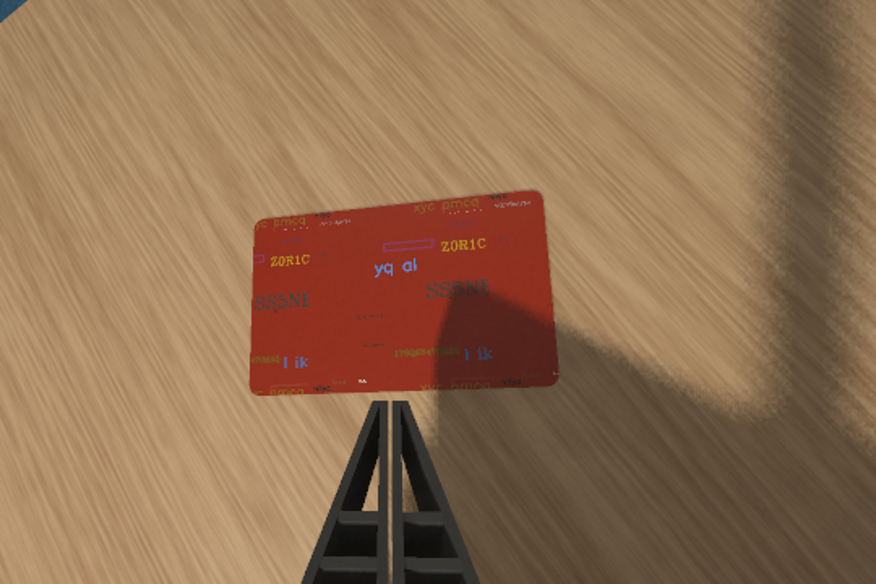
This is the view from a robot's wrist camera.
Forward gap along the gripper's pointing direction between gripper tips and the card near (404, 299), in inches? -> 2.0
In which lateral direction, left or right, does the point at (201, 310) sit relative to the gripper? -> left
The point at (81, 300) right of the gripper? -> No
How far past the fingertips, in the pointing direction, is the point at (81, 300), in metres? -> 0.068
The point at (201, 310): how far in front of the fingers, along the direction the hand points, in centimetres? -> 5.8
